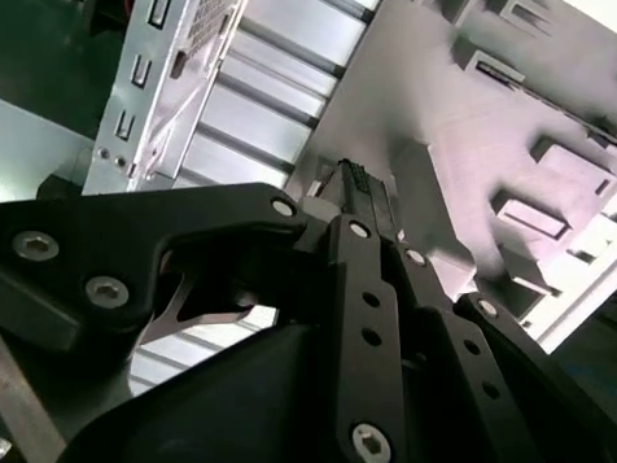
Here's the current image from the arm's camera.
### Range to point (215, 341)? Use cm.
47.9cm

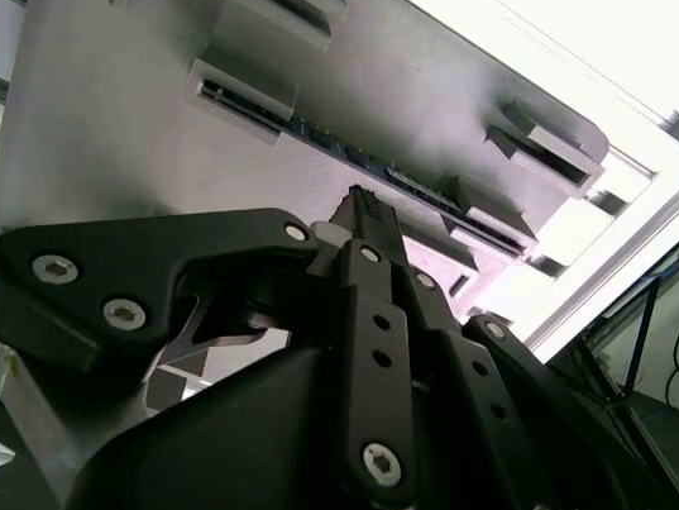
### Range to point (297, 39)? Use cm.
17.7cm

